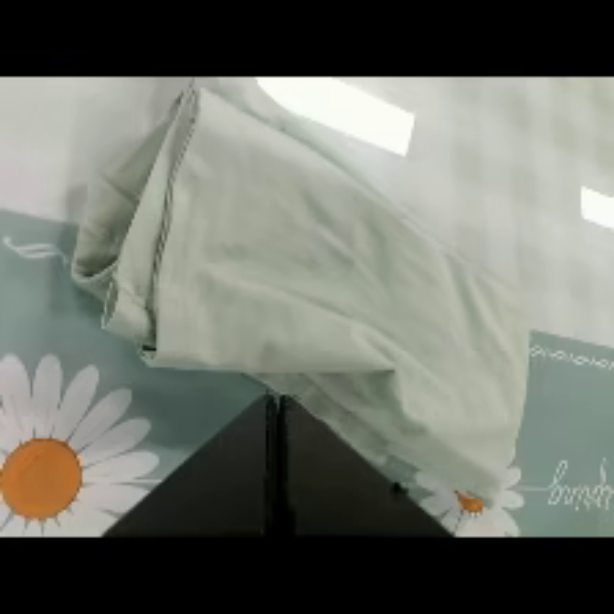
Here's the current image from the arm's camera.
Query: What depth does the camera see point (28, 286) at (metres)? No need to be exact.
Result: That's 0.33 m.
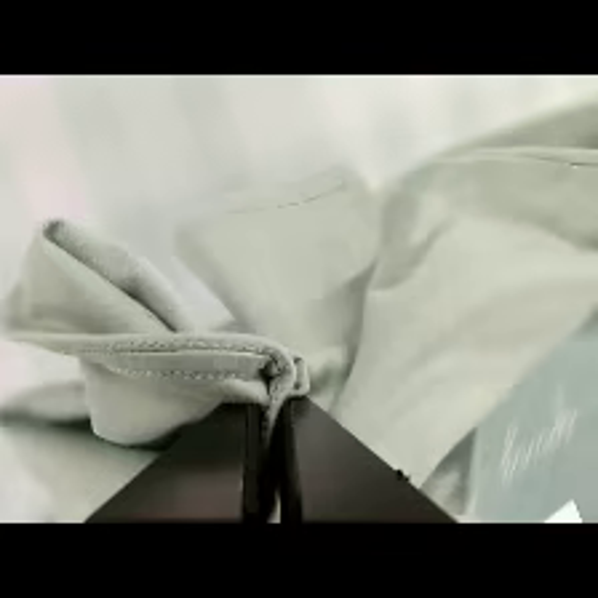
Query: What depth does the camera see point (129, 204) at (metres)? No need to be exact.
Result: That's 0.46 m.
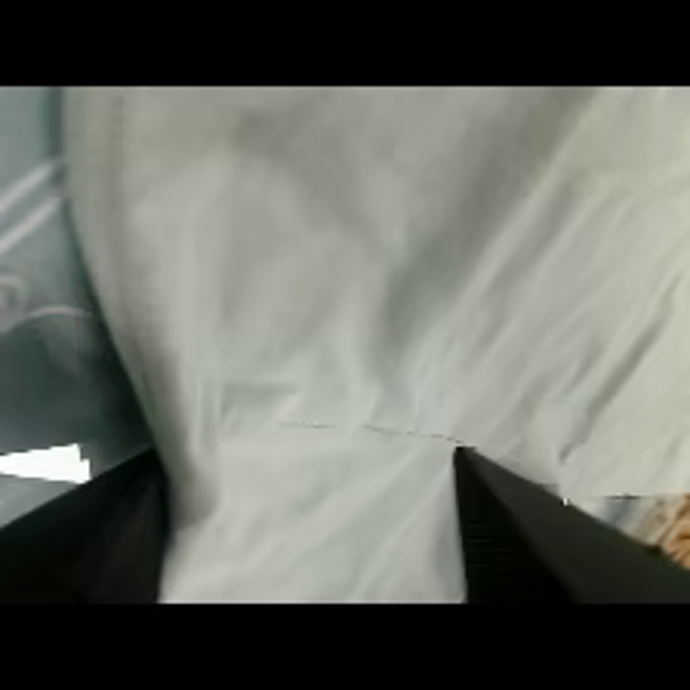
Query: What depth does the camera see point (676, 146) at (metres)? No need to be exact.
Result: That's 0.26 m.
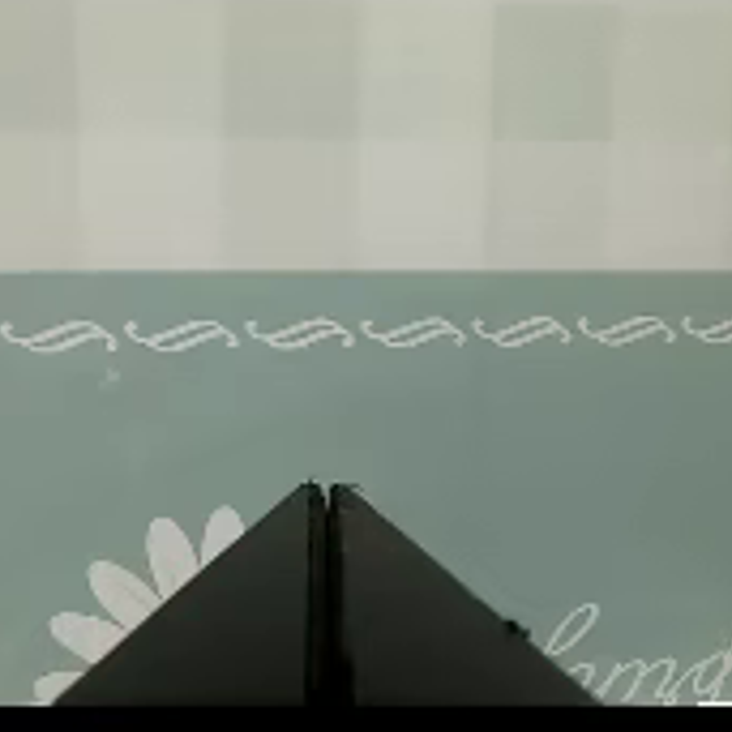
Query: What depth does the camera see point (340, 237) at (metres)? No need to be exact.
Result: That's 0.31 m.
